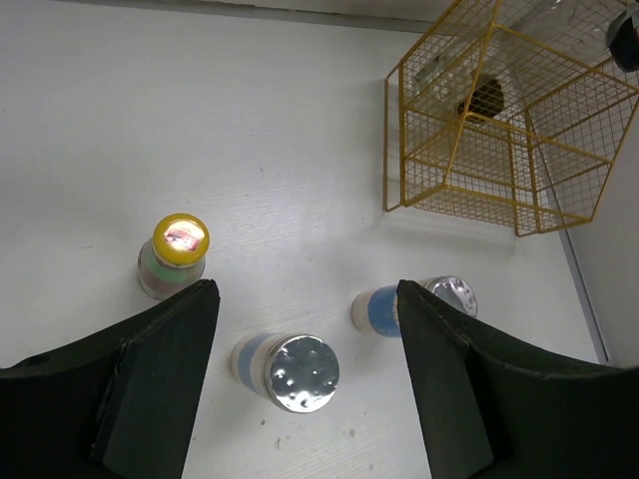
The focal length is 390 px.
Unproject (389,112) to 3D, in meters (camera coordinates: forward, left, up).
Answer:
(0.573, -0.099, 0.195)

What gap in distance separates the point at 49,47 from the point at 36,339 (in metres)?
0.30

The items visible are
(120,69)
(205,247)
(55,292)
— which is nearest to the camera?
(205,247)

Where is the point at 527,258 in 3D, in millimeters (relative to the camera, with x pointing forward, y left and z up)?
(629, -332, -22)

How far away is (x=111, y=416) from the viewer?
0.08 metres

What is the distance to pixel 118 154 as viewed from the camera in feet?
1.34

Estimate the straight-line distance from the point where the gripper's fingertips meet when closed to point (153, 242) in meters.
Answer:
0.13

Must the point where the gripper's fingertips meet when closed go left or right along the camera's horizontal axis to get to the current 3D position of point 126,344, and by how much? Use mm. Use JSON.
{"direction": "left", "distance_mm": 37}

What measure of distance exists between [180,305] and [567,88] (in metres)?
0.76

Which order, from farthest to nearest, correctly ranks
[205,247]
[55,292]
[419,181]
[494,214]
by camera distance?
1. [494,214]
2. [419,181]
3. [55,292]
4. [205,247]

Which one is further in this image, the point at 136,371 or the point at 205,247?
the point at 205,247

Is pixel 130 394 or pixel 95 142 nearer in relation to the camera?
pixel 130 394

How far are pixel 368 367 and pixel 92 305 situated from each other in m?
0.31

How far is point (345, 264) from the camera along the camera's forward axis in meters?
0.49

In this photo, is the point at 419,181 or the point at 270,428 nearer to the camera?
the point at 270,428

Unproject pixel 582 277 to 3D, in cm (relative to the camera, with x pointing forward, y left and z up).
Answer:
(69.6, -46.8, -5.9)

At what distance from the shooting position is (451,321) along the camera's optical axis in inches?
3.89

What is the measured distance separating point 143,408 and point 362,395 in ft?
1.35

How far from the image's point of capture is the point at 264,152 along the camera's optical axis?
0.48 m

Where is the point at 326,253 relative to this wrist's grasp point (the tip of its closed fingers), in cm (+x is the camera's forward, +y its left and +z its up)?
(33.5, -1.2, 0.5)

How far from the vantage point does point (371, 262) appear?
508 millimetres

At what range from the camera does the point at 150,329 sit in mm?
95

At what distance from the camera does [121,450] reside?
8.0cm

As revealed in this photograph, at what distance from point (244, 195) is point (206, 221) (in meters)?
0.05

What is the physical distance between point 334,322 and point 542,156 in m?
0.52

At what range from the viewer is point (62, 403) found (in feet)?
0.20

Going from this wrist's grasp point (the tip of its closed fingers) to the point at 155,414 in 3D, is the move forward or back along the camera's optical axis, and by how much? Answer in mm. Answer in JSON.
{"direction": "back", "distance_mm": 54}
